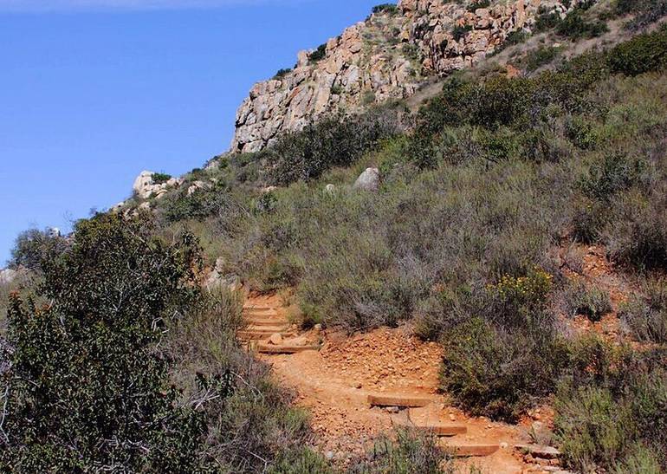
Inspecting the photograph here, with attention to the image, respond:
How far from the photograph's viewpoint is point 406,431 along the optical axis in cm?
414

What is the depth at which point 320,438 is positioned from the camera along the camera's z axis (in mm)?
4531

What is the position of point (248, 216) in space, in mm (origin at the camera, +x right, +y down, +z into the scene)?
(-1904, -464, 11609)

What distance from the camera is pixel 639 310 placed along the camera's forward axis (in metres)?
5.38

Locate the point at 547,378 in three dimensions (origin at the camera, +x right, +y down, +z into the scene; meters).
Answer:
(1.99, 1.31, 4.82)

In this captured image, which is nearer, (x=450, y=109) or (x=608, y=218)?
(x=608, y=218)

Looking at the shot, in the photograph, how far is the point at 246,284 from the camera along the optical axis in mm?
9000

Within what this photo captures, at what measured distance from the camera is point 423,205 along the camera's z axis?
8711 millimetres

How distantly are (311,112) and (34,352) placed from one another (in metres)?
31.5

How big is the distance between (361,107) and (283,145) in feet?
47.1

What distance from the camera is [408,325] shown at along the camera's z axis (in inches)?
245

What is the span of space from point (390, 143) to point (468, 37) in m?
18.8

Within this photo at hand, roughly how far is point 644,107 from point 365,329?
7.85 metres

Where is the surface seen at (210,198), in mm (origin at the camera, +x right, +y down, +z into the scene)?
(-3363, -1070, 14273)

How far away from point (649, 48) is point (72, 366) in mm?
15968

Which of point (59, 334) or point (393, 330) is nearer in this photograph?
point (59, 334)

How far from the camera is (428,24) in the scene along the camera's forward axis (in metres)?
34.0

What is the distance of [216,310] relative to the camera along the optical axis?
666 centimetres

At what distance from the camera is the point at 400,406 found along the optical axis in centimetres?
524

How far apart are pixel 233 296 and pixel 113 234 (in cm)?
258

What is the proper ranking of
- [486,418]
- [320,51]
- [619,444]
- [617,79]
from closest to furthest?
1. [619,444]
2. [486,418]
3. [617,79]
4. [320,51]

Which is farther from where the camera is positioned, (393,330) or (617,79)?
(617,79)

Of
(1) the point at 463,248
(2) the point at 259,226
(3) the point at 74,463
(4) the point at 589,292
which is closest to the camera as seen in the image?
(3) the point at 74,463
